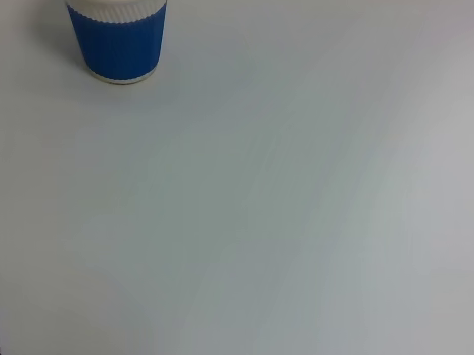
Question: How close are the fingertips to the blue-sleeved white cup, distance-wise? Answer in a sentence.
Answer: The distance from the fingertips to the blue-sleeved white cup is 25.1 centimeters.

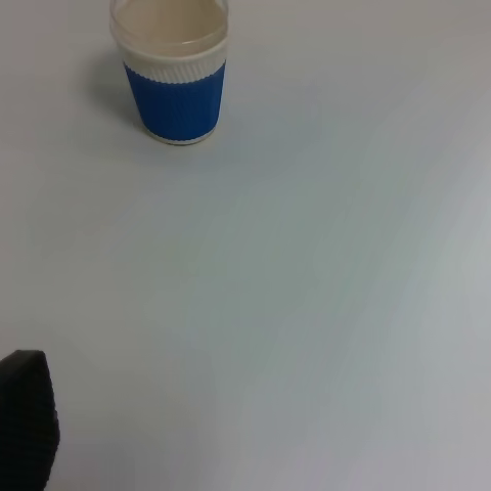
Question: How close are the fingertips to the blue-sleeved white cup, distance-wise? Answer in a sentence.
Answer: The distance from the fingertips to the blue-sleeved white cup is 24.3 centimeters.

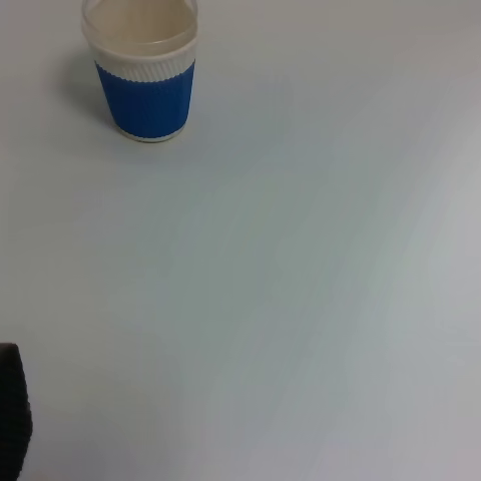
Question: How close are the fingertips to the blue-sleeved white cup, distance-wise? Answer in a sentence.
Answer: The distance from the fingertips to the blue-sleeved white cup is 24.4 centimeters.

